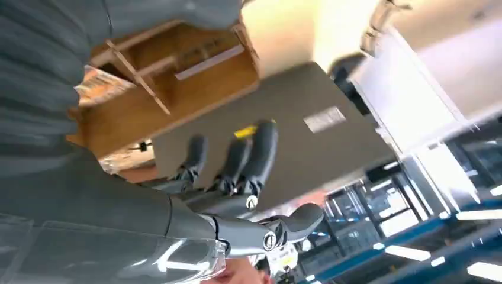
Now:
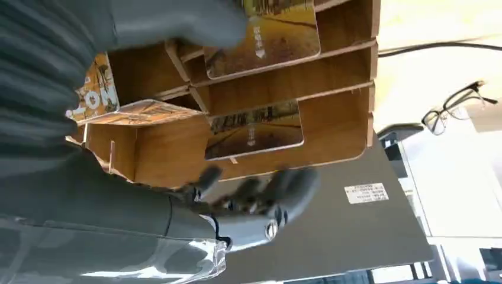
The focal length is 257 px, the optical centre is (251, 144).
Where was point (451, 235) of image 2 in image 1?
[415, 143]
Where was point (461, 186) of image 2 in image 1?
[409, 95]
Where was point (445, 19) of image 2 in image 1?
out of view
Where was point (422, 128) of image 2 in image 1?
[364, 56]
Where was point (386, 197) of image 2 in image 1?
[343, 118]
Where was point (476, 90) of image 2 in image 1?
[393, 3]
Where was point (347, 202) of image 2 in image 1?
[311, 132]
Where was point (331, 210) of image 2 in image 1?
[298, 142]
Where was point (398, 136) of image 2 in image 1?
[346, 71]
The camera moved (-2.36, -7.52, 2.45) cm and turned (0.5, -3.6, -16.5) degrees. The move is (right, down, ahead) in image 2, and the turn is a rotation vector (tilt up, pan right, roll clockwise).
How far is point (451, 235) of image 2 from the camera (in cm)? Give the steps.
Match in image 1: (415, 143)
Lens distortion: small
With the camera's turn undone = (415, 143) rotated by (-0.5, 3.6, 16.5) degrees = (431, 196)
Shift in y = 196 − 235 = -39 px
Pixels from centre = 196 − 144 = 52 px
Depth = (focal length × move down − pixels from centre × move ahead) / shift = (257 × (-7.52) − 52 × 2.45) / (-39) = (-1932.64 − 127.4) / (-39) = -2060.04 / (-39) = 52.8 cm
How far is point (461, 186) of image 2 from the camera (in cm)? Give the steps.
Match in image 1: (409, 95)
Lens distortion: small
With the camera's turn undone = (409, 95) rotated by (-0.5, 3.6, 16.5) degrees = (439, 146)
Shift in y = 146 − 186 = -40 px
Pixels from centre = 146 − 144 = 2 px
Depth = (focal length × move down − pixels from centre × move ahead) / shift = (257 × (-7.52) − 2 × 2.45) / (-40) = (-1932.64 − 4.9) / (-40) = -1937.54 / (-40) = 48.4 cm
